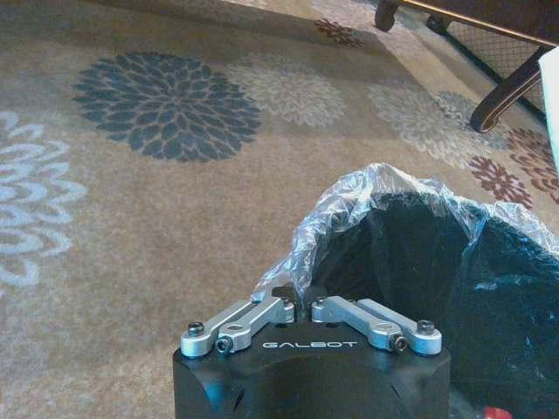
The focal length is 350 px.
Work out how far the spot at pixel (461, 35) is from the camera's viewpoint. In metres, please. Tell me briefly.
Roughly 1.739m.
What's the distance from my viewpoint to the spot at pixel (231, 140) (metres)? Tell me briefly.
It's 0.724m away.
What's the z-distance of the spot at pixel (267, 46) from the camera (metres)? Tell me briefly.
Close to 1.058m.
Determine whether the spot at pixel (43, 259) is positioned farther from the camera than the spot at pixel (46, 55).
no
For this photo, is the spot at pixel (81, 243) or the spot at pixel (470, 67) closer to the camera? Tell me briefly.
That's the spot at pixel (81, 243).
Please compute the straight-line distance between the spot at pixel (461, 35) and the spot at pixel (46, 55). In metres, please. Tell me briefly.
Somewhere around 1.840m.
